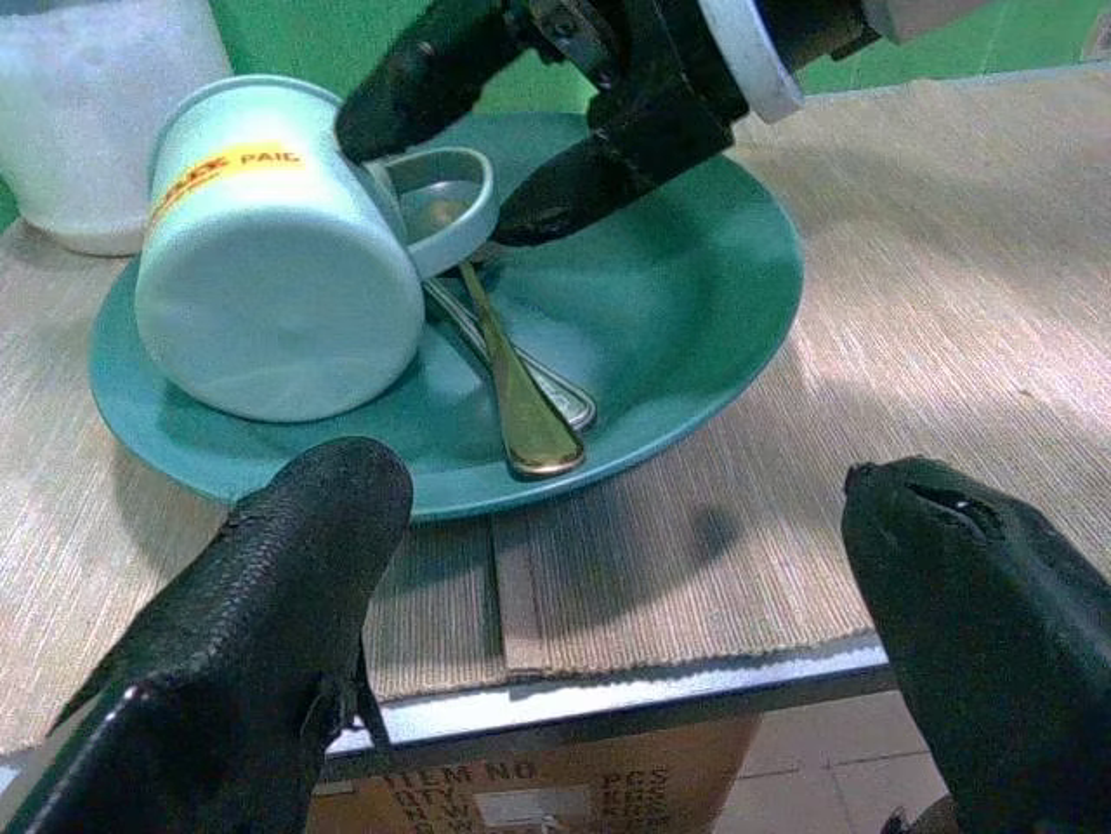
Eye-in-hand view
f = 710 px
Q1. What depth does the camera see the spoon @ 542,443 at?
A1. Estimated at 17.7 cm.

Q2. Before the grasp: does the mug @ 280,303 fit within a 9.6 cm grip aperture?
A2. Yes.

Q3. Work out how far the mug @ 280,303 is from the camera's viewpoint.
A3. Its depth is about 17.6 cm.

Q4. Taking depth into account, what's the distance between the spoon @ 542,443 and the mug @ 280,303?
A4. ~7.4 cm

